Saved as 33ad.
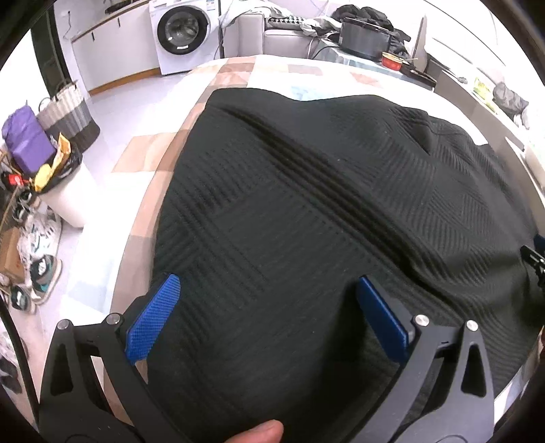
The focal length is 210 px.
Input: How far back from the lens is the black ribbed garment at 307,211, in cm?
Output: 15.0 cm
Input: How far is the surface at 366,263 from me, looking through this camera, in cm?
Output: 12.9 cm
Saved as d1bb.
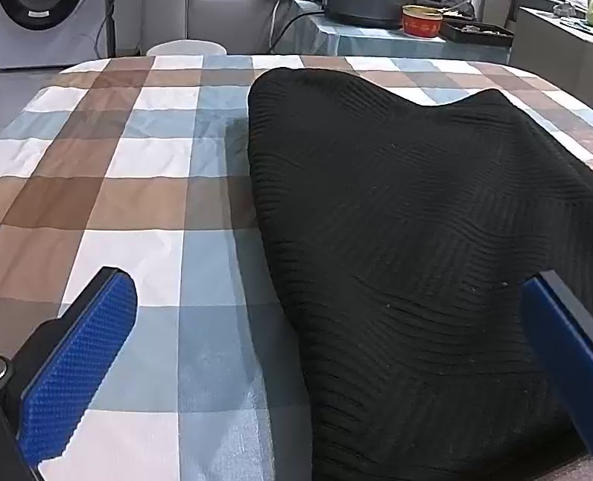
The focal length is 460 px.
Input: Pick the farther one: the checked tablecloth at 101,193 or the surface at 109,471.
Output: The checked tablecloth at 101,193
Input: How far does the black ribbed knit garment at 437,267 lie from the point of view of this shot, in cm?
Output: 24.8 cm
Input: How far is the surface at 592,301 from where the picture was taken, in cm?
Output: 21.2 cm
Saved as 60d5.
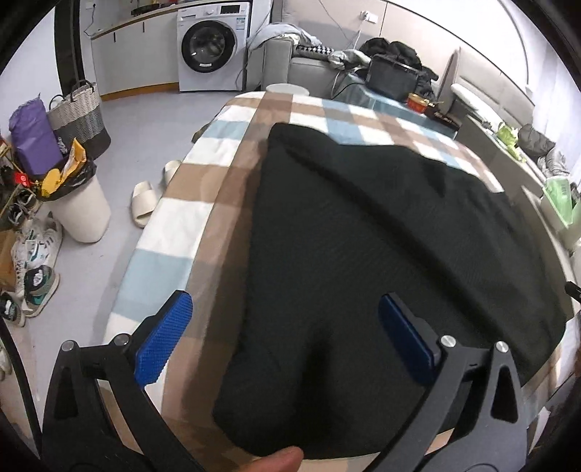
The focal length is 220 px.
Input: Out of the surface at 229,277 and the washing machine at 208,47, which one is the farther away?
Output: The washing machine at 208,47
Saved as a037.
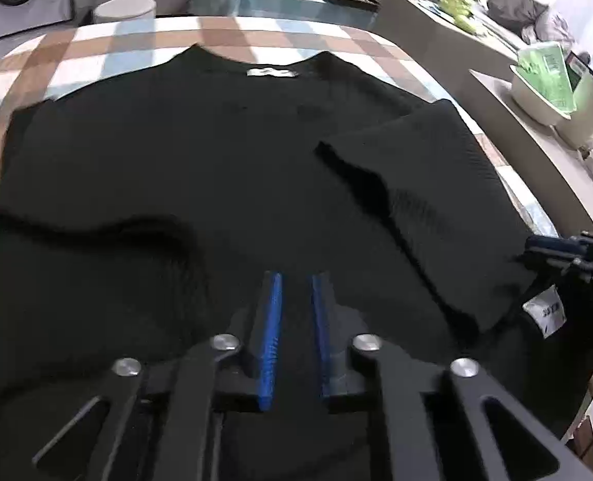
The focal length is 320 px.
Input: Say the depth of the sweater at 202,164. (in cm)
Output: 25.0 cm
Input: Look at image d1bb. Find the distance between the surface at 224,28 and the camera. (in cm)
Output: 169.8 cm
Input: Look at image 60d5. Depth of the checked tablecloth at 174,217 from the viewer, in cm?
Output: 21.6 cm
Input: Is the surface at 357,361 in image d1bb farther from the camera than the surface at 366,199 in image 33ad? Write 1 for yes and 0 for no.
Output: 1
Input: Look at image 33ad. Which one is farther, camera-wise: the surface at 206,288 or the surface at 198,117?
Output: The surface at 198,117
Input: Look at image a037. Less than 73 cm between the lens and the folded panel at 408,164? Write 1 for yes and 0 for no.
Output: 1
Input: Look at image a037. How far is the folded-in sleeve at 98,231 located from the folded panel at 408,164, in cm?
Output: 27.9 cm
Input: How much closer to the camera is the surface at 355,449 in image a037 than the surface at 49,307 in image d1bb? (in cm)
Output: 6.5 cm
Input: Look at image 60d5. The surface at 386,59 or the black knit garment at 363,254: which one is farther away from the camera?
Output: The surface at 386,59
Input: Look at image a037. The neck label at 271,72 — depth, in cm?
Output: 36.8 cm
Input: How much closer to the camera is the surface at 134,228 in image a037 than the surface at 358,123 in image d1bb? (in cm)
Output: 17.8 cm
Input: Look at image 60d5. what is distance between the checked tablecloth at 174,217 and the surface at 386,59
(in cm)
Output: 126.6 cm
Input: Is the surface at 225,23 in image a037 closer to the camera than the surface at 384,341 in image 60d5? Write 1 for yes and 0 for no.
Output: 0
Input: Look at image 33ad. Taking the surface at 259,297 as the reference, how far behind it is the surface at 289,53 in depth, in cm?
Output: 114.0 cm
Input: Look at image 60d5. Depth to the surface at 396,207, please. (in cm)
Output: 23.8 cm
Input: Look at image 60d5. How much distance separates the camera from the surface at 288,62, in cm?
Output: 141.5 cm
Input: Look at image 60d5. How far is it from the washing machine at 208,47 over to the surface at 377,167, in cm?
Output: 232.6 cm
